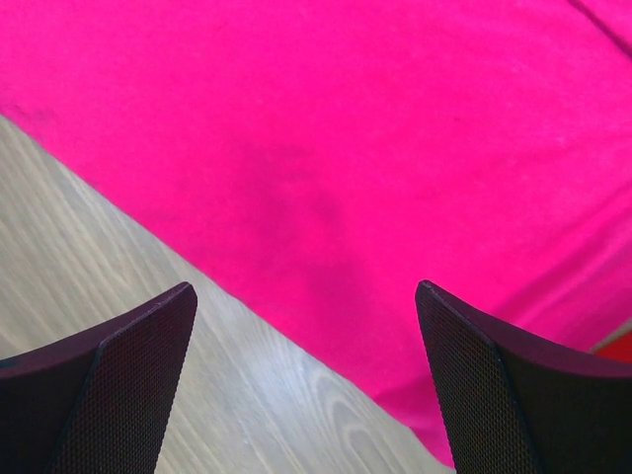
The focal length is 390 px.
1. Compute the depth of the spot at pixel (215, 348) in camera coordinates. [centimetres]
25.8 cm
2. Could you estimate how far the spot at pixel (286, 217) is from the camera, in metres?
0.248 m
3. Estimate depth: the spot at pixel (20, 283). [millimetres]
252 mm
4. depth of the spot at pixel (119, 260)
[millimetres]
252 mm
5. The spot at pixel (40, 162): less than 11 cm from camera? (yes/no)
no
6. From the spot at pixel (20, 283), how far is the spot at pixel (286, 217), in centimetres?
18.2 cm
